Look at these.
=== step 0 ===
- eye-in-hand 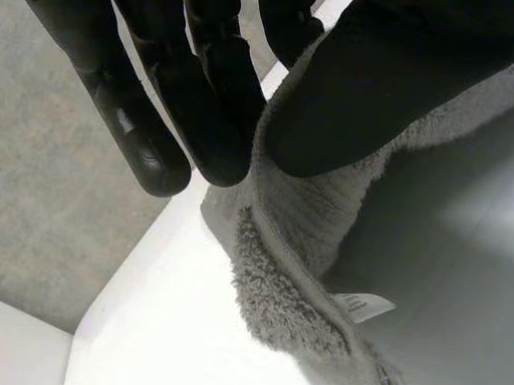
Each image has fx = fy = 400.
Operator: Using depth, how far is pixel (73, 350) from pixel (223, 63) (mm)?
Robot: The distance is about 586 mm.
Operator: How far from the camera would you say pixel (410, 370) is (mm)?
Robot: I'd estimate 147 mm.
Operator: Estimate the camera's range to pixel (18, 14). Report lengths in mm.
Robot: Depth: 555 mm.
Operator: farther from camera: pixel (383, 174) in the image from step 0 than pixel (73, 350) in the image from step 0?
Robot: nope
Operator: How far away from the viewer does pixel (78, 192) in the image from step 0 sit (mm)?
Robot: Roughly 623 mm from the viewpoint.
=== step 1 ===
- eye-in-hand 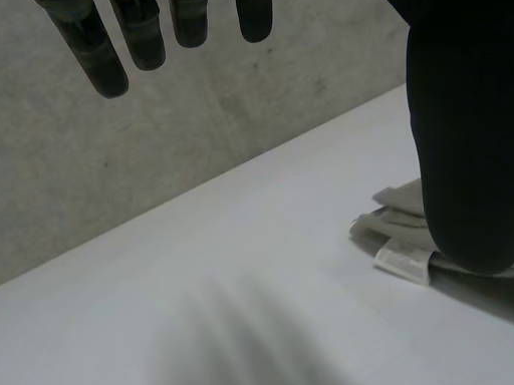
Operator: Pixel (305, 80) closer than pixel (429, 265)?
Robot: nope
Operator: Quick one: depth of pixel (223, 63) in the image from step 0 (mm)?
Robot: Looks like 140 mm.
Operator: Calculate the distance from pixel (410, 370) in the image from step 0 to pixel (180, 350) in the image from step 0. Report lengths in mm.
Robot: 221 mm
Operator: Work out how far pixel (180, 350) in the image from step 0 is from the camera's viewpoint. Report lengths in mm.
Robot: I'd estimate 322 mm.
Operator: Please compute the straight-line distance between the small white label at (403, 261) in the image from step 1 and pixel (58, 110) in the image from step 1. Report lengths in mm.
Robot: Approximately 562 mm.
